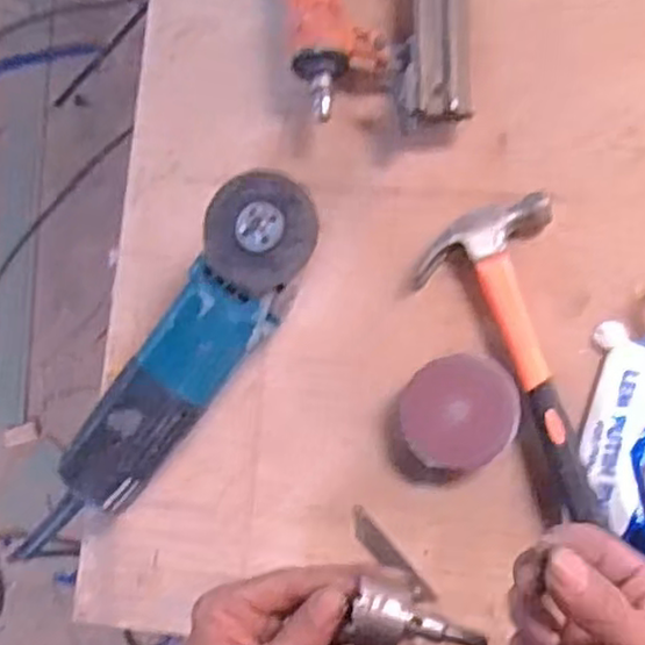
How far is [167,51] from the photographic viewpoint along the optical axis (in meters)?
0.649

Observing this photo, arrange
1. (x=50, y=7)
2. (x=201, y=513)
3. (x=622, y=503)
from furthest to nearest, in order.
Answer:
(x=50, y=7), (x=201, y=513), (x=622, y=503)

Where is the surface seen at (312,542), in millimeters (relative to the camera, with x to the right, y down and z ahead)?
(-7, 161, 571)

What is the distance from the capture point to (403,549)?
1.827 feet

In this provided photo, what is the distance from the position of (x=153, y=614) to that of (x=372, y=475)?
19.1 centimetres

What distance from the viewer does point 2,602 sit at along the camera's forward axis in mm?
1369

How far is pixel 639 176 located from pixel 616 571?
0.326 m

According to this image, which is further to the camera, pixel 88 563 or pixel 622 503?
pixel 88 563

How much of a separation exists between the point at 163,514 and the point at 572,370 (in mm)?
316

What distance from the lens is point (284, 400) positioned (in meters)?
0.589

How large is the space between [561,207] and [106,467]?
371 millimetres

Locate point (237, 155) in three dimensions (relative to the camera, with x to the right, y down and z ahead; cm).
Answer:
(-6.3, -12.3, 63.1)

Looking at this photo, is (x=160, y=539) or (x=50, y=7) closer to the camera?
(x=160, y=539)

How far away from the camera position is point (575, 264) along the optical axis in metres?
0.576

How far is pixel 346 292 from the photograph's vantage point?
1.966 ft

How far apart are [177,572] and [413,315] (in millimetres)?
257

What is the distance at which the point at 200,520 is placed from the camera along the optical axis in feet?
1.918

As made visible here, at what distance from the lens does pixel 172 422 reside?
547 millimetres

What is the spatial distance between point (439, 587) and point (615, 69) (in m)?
0.393

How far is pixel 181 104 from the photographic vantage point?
0.644 m

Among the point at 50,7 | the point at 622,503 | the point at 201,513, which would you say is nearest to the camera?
the point at 622,503

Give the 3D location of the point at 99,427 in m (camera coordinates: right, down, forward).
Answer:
(-0.152, 0.073, 0.553)

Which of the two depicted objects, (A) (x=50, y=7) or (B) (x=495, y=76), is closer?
(B) (x=495, y=76)
